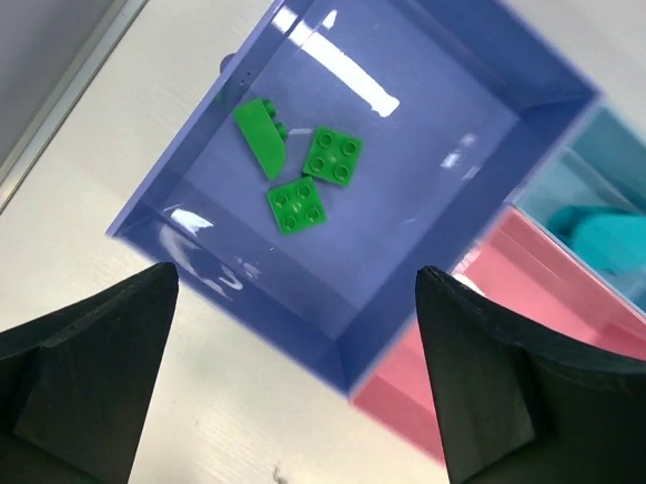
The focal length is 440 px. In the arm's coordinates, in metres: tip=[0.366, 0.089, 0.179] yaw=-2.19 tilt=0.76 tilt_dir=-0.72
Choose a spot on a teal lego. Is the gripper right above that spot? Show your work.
Teal lego: pixel (613, 234)
Where the gripper would land: (280, 222)
Error right in the image: about 0.217 m
Error up in the image: about -0.007 m
Image right, in the arm's axes = (cos(yaw), sin(yaw)) = (cos(-2.19), sin(-2.19)) = (-0.580, -0.814)
Image up, in the arm's axes = (-sin(yaw), cos(yaw)) = (0.814, -0.580)
Move = error right * image right + error up * image up = 0.217 * (-0.580, -0.814) + (-0.007) * (0.814, -0.580) = (-0.132, -0.173) m
New position = tip + move = (0.366, 0.089) + (-0.132, -0.173) = (0.234, -0.084) m
Distance to move = sqrt((-0.132)^2 + (-0.173)^2) = 0.218 m
Lined up (within 0.02 m)? 0.218 >= 0.02, so no
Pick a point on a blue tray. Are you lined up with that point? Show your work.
Blue tray: pixel (424, 119)
Where the gripper would land: (280, 222)
Error right in the image: about 0.099 m
Error up in the image: about 0.069 m
Image right, in the arm's axes = (cos(yaw), sin(yaw)) = (cos(-2.19), sin(-2.19)) = (-0.580, -0.814)
Image up, in the arm's axes = (-sin(yaw), cos(yaw)) = (0.814, -0.580)
Move = error right * image right + error up * image up = 0.099 * (-0.580, -0.814) + 0.069 * (0.814, -0.580) = (-0.001, -0.121) m
New position = tip + move = (0.366, 0.089) + (-0.001, -0.121) = (0.365, -0.032) m
Distance to move = sqrt((-0.001)^2 + (-0.121)^2) = 0.121 m
Lined up (within 0.02 m)? 0.121 >= 0.02, so no
